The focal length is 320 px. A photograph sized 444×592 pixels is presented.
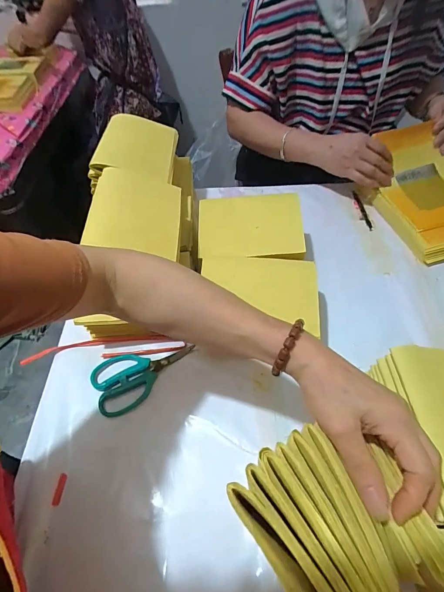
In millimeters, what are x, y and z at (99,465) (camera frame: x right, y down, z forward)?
(-154, 213, 405)

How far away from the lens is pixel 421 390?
35.5 centimetres

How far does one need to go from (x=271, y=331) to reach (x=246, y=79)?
661 mm

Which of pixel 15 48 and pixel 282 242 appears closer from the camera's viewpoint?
pixel 282 242

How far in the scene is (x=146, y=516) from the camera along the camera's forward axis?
378mm

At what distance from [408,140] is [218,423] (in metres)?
0.65

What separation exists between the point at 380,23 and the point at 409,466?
2.710 ft

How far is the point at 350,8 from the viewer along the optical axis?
0.63 m

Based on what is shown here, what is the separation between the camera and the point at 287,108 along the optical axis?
0.73 metres

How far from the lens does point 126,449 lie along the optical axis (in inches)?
16.37

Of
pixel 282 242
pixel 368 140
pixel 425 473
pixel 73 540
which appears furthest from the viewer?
pixel 368 140

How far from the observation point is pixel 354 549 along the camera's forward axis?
214 millimetres

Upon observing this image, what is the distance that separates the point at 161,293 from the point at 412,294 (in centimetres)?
45.0

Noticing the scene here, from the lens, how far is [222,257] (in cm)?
48.2

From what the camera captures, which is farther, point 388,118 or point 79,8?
point 79,8

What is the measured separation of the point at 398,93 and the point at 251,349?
0.82m

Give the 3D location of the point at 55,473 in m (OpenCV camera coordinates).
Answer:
(-0.204, 0.218, 0.395)

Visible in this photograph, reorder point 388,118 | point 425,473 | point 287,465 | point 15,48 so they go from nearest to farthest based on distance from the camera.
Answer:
point 425,473 < point 287,465 < point 388,118 < point 15,48

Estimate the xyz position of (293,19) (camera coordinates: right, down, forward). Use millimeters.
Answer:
(137, -529, 618)

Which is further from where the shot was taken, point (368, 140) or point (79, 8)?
point (79, 8)

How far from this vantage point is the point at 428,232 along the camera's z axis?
569mm

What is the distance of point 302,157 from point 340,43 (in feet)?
0.78

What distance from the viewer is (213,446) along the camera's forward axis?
41.8 centimetres
